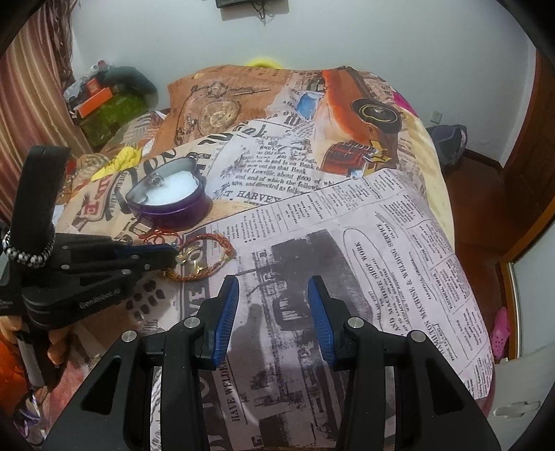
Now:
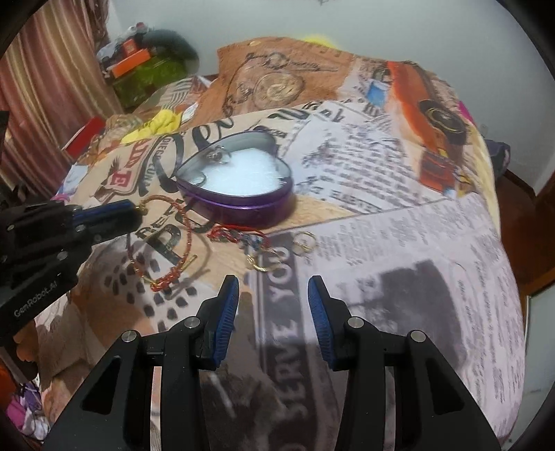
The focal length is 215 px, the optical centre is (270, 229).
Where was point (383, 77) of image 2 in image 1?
[318, 87]
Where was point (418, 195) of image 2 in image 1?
[319, 181]
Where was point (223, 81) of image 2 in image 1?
[173, 114]
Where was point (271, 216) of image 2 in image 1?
[191, 217]
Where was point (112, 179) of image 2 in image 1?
[85, 210]
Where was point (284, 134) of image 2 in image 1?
[209, 156]
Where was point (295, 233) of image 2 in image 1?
[207, 227]
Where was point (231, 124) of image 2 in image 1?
[174, 154]
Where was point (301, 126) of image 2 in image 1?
[222, 146]
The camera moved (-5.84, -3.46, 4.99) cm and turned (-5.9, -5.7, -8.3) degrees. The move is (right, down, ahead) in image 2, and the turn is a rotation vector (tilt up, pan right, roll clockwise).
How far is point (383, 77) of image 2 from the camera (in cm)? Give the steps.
In image 1: (318, 87)
Lens distortion: too large to triangulate
Estimated depth ≈ 44.2 cm
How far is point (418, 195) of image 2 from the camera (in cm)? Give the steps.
In image 1: (319, 181)
Lens distortion: too large to triangulate
Estimated depth ≈ 17.2 cm
